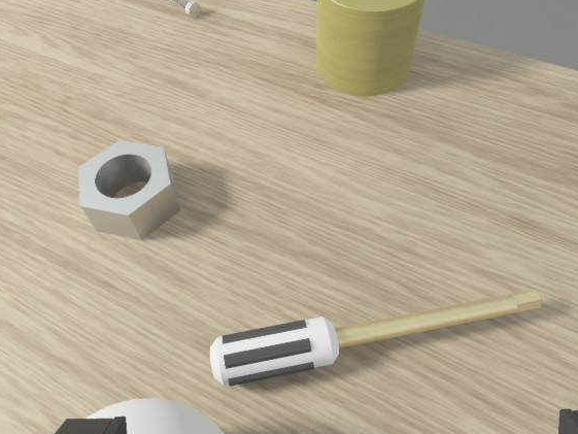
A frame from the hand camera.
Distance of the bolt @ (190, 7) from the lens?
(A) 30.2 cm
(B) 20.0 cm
A
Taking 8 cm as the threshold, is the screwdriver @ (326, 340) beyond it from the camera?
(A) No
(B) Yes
B
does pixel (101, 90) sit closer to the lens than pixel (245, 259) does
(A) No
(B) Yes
A
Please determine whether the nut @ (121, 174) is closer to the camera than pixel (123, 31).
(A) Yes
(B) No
A
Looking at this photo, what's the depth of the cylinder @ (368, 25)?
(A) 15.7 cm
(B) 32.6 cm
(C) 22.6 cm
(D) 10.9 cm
C
